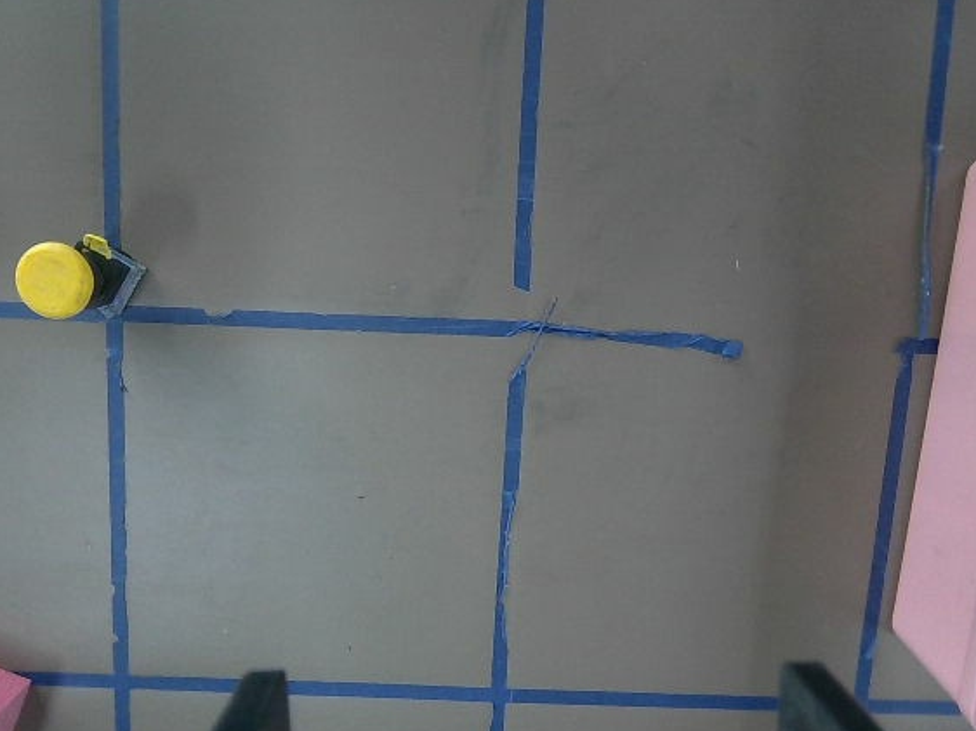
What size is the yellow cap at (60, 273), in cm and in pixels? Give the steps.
Real size ≈ 3.7 cm
Edge pixels: (28, 306), (81, 253)
Size in pixels = √((81 - 28)² + (306 - 253)²) = 75 px
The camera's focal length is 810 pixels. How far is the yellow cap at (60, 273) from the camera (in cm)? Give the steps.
Distance from the camera = focal length · real size / size in pixels = 810 · 3.7 / 75 = 40.0 cm
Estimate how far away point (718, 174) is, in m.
0.468
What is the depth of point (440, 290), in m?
0.478
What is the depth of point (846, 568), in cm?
50.6
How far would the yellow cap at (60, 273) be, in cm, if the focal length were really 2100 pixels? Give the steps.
Distance from the camera = focal length · real size / size in pixels = 2100 · 3.7 / 75 = 103.6 cm
